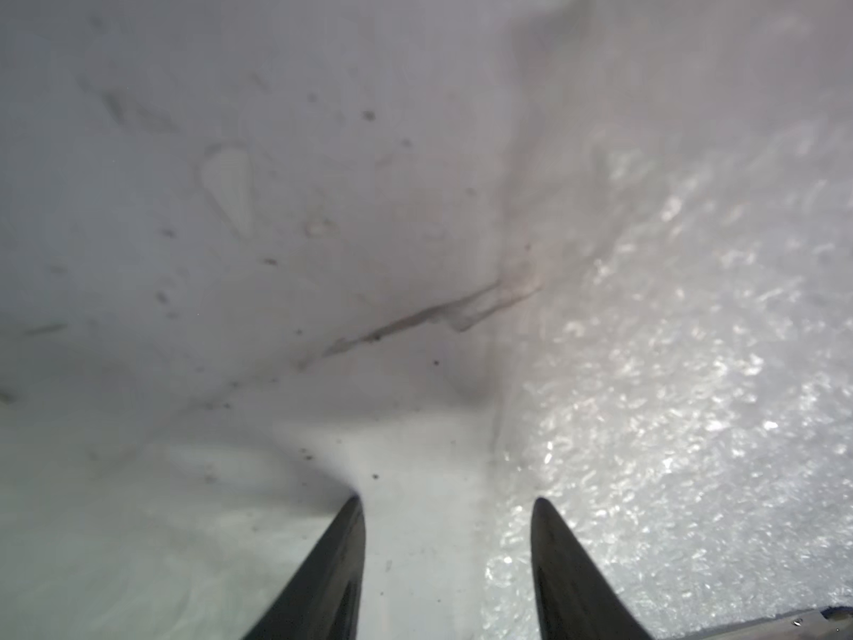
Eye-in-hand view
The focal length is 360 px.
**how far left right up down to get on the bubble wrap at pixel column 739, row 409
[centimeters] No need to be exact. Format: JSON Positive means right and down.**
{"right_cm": 8, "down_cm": -2}

